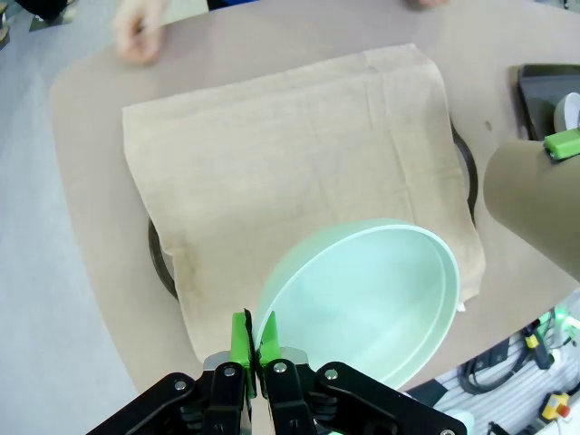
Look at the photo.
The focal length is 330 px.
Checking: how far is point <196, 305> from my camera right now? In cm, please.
approx. 37.9cm
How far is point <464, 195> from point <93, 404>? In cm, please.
approx. 174.0cm
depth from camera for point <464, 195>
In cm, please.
approx. 39.8cm
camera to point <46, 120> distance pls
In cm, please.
approx. 114.7cm
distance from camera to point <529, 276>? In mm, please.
approx. 448mm
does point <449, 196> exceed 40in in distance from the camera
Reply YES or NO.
NO
